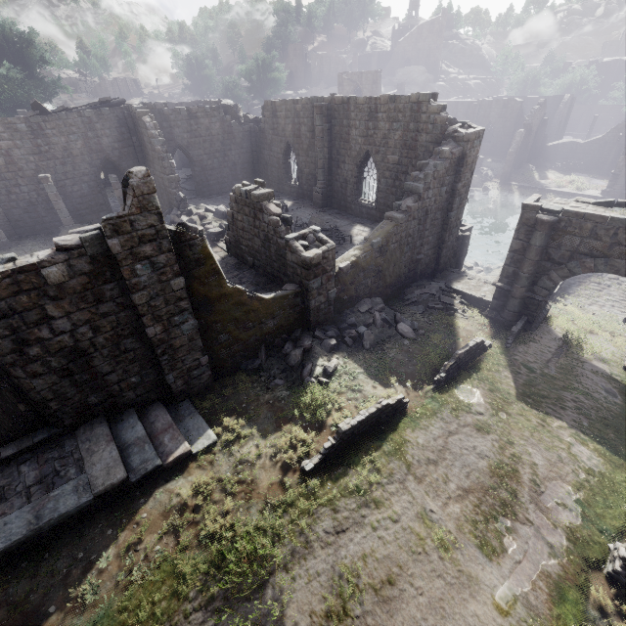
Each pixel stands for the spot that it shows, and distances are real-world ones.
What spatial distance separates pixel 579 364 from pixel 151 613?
621 inches

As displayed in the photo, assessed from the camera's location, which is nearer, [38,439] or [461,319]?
[38,439]

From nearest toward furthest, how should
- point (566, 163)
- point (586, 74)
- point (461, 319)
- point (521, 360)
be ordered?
point (521, 360)
point (461, 319)
point (566, 163)
point (586, 74)

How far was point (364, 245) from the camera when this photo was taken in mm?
14062

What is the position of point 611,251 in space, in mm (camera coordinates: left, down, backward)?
(-11024, -2255, -11547)

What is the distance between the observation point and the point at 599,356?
1330cm

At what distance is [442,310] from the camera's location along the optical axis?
52.0 ft

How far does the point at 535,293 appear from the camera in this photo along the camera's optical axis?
45.6 feet

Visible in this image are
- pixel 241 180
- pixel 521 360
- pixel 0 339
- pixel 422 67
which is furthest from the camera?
pixel 422 67

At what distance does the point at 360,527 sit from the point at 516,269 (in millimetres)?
12702

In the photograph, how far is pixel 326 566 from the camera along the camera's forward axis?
6.56m

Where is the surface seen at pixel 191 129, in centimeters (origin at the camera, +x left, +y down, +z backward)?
(960, -1447, -2469)

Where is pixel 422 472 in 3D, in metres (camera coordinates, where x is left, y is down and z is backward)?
(-2.87, 4.22, -8.25)

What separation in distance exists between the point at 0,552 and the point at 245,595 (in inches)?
205

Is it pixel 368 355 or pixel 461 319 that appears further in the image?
pixel 461 319

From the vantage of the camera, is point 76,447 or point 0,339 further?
point 76,447

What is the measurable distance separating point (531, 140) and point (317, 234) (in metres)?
44.6

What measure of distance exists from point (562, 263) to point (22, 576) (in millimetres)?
19049

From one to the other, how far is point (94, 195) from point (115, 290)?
19885 millimetres

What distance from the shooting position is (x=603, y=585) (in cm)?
654

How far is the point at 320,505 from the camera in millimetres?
7590

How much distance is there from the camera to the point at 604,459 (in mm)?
8836

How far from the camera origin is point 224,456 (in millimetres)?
8812
